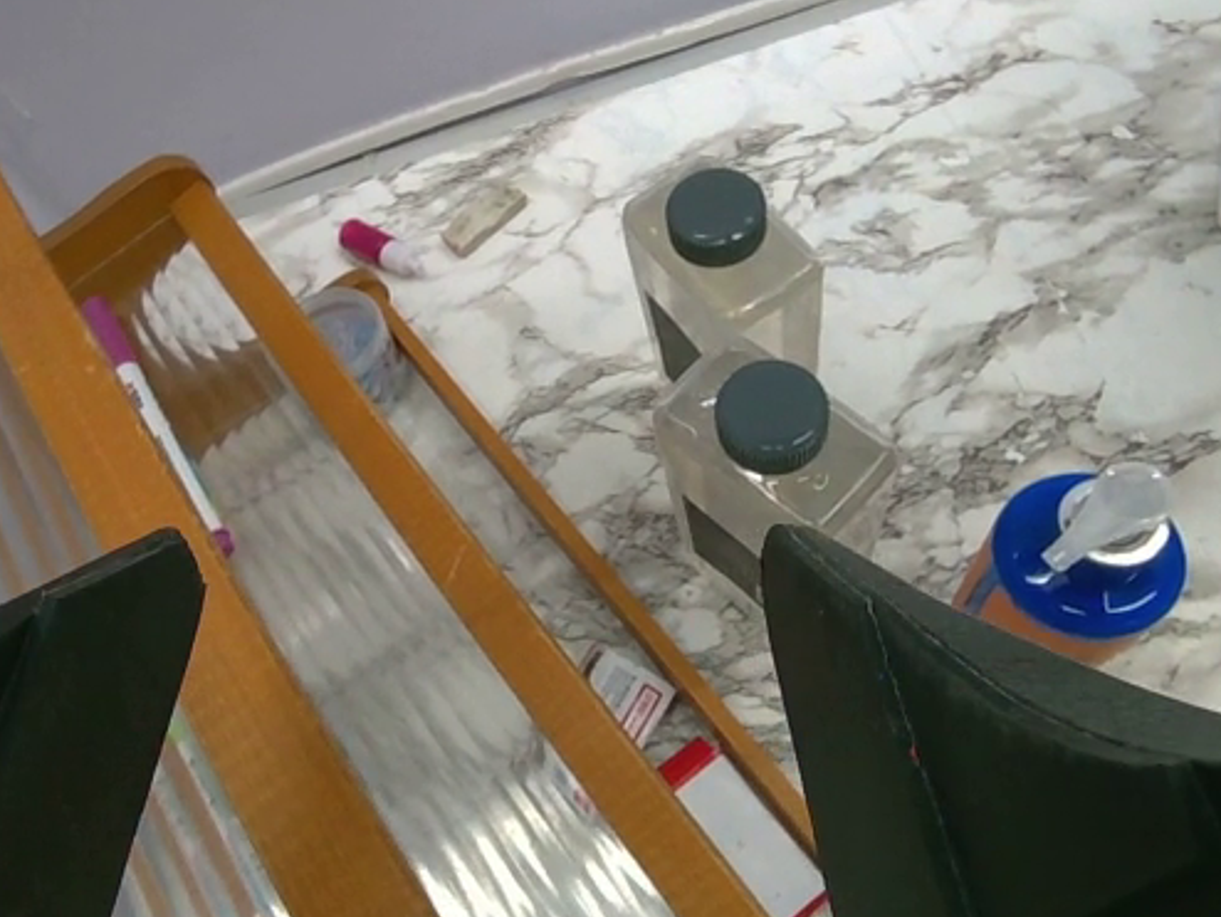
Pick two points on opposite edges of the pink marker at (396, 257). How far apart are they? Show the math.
Real size ≈ 6.0 cm
Edges: (343, 229), (426, 273)
Apparent size = √((426 - 343)² + (273 - 229)²) = 94 px
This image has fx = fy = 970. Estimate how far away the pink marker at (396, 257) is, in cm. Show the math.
Distance from the camera = focal length · real size / apparent size = 970 · 6.0 / 94 = 61.9 cm
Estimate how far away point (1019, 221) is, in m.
0.512
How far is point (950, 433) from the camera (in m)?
0.471
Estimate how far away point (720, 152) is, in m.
0.578
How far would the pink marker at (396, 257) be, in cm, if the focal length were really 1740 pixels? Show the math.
Distance from the camera = focal length · real size / apparent size = 1740 · 6.0 / 94 = 111.1 cm
